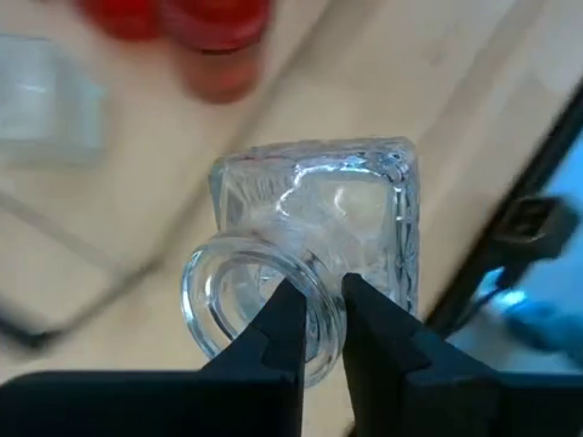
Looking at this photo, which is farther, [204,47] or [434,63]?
[434,63]

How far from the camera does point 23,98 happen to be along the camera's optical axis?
0.250 m

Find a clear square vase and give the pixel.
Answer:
(340, 206)

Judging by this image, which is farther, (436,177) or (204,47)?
(436,177)

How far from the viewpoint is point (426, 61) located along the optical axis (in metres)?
0.342

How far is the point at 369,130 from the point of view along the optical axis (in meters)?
0.333

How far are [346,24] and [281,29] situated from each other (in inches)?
2.90

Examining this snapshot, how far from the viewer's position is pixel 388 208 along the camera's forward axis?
0.125 metres

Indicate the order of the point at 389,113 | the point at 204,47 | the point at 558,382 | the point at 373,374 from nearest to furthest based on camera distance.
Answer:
the point at 558,382, the point at 373,374, the point at 204,47, the point at 389,113

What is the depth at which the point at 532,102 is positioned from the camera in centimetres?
36.3

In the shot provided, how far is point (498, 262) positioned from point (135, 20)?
339 mm

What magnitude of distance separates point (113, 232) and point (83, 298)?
55mm

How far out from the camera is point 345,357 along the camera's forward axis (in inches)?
3.70

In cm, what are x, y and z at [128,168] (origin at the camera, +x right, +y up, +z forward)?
(-12.4, 3.8, 29.5)

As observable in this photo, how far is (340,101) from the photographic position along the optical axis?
328 mm

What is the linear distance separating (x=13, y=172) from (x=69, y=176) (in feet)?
0.130

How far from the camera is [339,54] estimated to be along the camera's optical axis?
1.074 feet

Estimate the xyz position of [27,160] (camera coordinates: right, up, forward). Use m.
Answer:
(-0.194, 0.042, 0.282)
